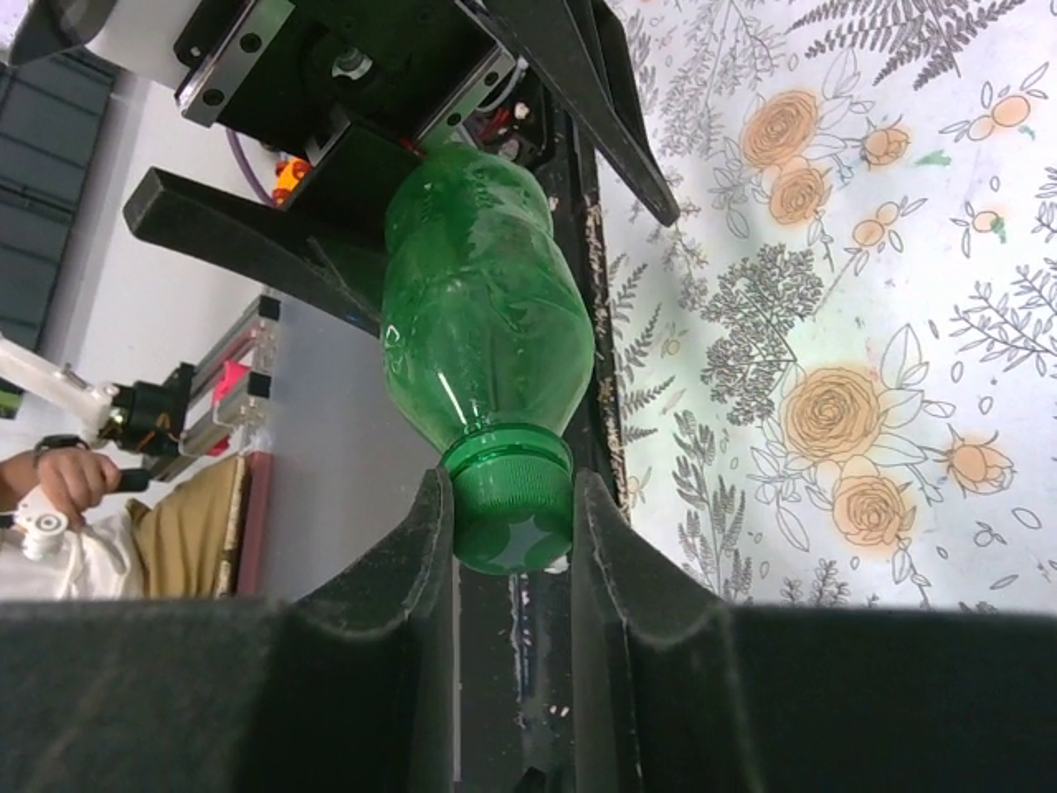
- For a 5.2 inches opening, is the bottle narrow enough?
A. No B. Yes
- B. Yes
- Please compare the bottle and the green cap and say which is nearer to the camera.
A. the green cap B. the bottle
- A. the green cap
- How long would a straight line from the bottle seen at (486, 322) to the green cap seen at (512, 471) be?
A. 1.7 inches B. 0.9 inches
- A. 1.7 inches
